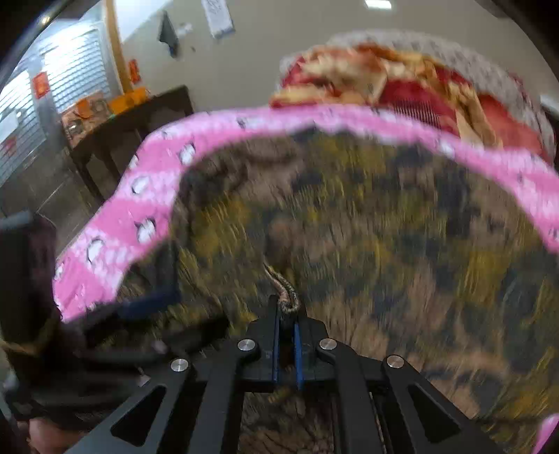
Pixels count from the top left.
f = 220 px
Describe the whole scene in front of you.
My black gripper is reaching over a large dark patterned cloth lying on pink fabric printed with penguins. Behind it is a bundle of red, orange and brown patterned cloth against a pale wall. To the left, some wooden furniture and a bright window are blurred in the background.

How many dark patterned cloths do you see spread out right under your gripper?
Just one.

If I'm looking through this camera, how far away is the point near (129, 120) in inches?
approximately 39.1 in

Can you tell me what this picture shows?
It shows my black gripper at a dark patterned cloth that is spread over pink penguin-print fabric.

